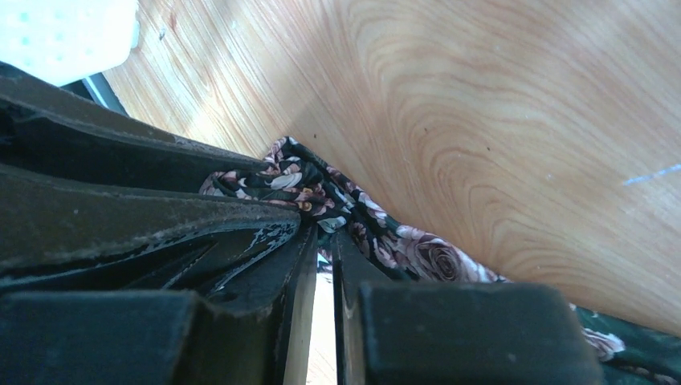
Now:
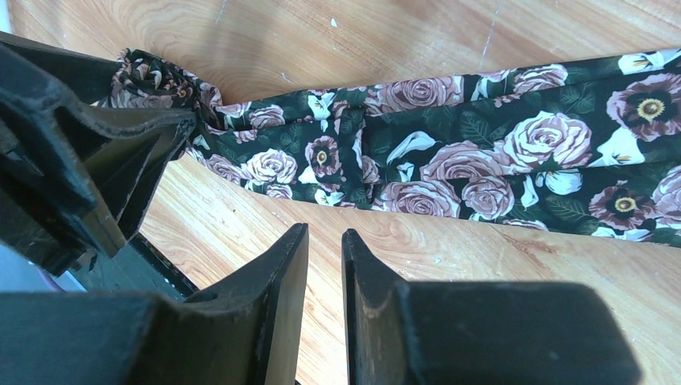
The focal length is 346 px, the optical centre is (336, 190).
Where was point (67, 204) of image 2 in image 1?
moved
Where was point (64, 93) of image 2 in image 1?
moved
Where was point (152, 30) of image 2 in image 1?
[435, 110]
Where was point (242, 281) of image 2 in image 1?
on the gripper
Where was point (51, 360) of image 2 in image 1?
on the gripper
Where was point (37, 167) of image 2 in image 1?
moved
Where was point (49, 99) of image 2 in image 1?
moved
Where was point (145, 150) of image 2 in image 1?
moved
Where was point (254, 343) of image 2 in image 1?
on the gripper
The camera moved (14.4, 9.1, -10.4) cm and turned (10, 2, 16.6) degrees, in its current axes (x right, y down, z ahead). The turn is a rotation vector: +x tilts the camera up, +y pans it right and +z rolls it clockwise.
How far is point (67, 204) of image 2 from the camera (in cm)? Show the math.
In image 1: it moved, so can't triangulate
Depth by eye ≈ 11.7 cm
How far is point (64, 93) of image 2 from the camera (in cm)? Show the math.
In image 1: it moved, so can't triangulate
Depth by eye ≈ 8.6 cm
